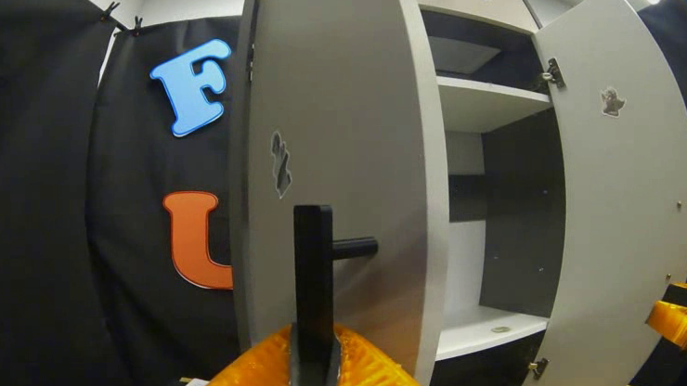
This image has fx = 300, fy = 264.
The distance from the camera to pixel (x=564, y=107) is 316 mm.
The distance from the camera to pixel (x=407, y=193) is 126 mm.
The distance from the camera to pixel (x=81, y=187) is 537 mm.
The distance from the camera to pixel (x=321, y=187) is 181 mm.
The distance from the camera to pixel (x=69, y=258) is 463 mm.
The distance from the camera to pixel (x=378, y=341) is 133 mm.
